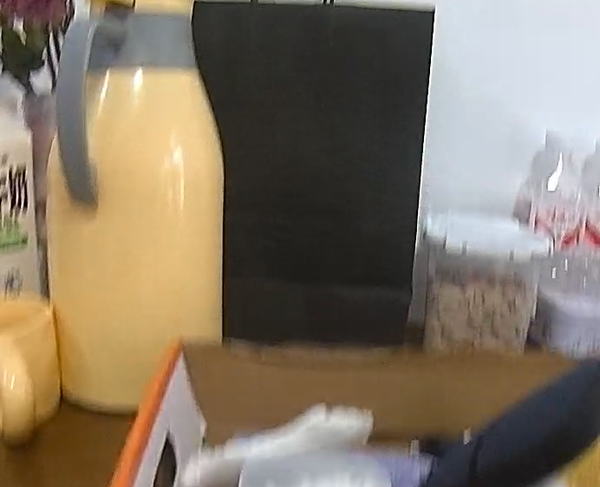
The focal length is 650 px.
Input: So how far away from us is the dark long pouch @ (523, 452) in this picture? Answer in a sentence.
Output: The dark long pouch @ (523, 452) lies at roughly 26.5 cm from the camera.
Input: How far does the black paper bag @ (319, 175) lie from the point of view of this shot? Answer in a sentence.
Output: The camera depth at the black paper bag @ (319, 175) is 58.3 cm.
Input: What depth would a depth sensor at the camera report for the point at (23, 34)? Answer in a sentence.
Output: Looking through the camera, the point at (23, 34) is about 55.2 cm away.
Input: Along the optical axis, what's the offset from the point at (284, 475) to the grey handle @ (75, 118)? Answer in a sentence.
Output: From the viewpoint, the grey handle @ (75, 118) is farther than the point at (284, 475) by approximately 13.2 cm.
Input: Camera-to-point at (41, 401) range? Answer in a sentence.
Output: From the lens, the point at (41, 401) is about 43.8 cm away.
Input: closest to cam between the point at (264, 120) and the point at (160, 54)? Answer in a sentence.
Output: Between the point at (264, 120) and the point at (160, 54), the one closer to the camera is the point at (160, 54).
